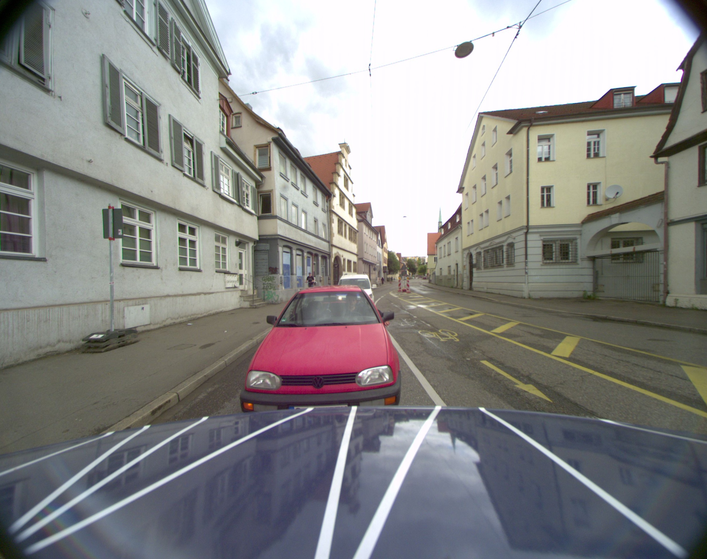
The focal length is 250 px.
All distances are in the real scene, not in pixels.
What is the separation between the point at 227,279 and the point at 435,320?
8885 mm

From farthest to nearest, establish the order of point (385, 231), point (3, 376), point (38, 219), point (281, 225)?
point (385, 231)
point (281, 225)
point (38, 219)
point (3, 376)

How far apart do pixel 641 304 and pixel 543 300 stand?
13.0ft

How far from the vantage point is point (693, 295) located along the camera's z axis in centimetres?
972

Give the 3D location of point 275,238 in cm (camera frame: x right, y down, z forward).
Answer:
(-445, -248, 1401)

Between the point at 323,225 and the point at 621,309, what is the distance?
1955 centimetres

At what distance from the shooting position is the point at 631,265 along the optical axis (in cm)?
1481

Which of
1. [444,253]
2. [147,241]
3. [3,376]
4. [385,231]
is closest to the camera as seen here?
[3,376]

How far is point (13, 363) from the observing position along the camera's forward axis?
162 inches

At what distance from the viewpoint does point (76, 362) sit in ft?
15.6

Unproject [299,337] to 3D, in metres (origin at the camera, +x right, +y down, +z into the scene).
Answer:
(-0.68, 0.68, 3.07)

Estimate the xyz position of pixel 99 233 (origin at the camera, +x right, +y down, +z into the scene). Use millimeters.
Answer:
(-5790, -1097, 5637)

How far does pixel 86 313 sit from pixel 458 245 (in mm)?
31175

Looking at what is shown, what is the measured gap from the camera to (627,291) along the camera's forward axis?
1487cm

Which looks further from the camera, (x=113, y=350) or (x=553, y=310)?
(x=553, y=310)

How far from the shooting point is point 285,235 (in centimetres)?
1510

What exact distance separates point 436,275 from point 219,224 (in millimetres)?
39114

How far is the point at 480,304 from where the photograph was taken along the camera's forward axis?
14.6 metres

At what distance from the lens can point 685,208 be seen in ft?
32.7

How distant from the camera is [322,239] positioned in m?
21.7

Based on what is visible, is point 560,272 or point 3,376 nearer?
point 3,376

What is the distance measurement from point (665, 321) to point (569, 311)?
311 cm
